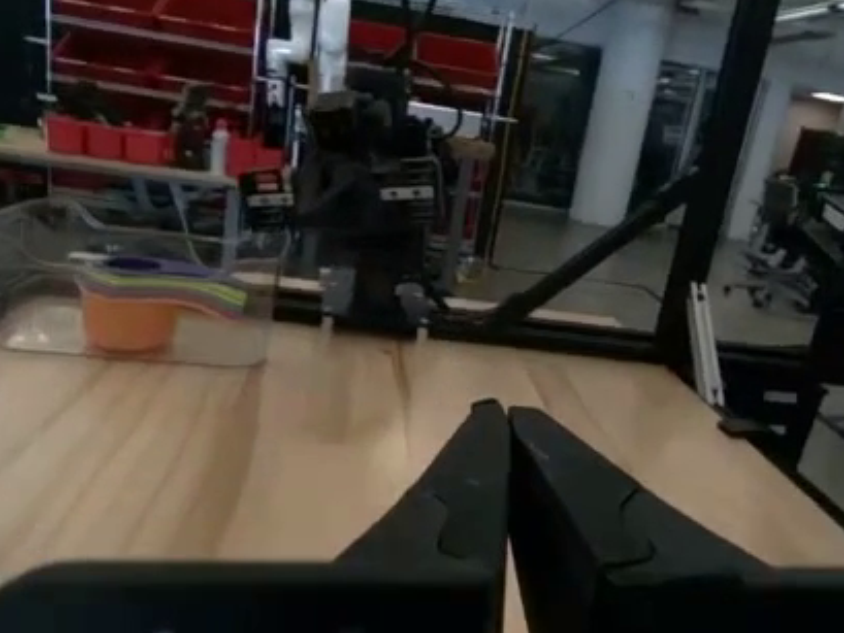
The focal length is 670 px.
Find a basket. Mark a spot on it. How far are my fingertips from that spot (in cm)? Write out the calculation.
Where the fingertips would meet: pixel (515, 439), depth ≈ 11.0 cm
Basket: pixel (104, 291), depth ≈ 58.2 cm
Ahead = object depth − fingertip depth = 58.2 − 11.0 = 47.2 cm
Right of the fingertips ≈ -31.6 cm
Down from the fingertips ≈ -4.6 cm
Straight-line distance = √(ahead² + right² + down²) = √(47.2² + (-31.6)² + (-4.6)²) = 57.0 cm
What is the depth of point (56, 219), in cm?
60.9
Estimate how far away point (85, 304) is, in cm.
58.3
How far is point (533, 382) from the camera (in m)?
0.70
